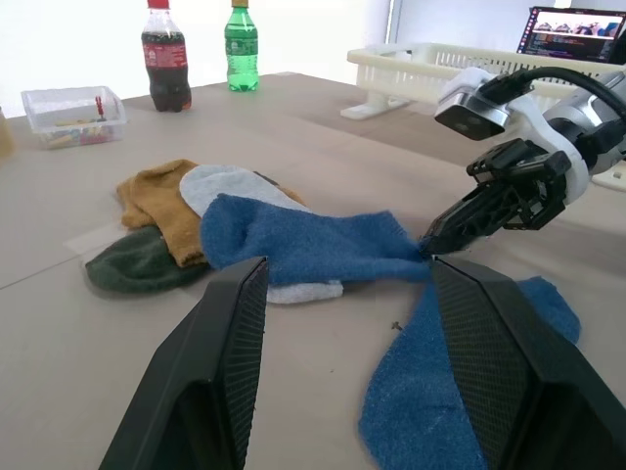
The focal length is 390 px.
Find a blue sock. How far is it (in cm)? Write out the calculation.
Location: (309, 247)
Opposite edges: (201, 233), (422, 257)
Size in pixels = sqrt((422 - 201)^2 + (257 - 233)^2) = 222 px
True size: about 16.0 cm
Distance = focal length * true size / size in pixels = 390 * 16.0 / 222 = 28.1 cm
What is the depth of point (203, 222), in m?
0.270
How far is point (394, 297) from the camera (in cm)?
25.7
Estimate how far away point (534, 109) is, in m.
0.247
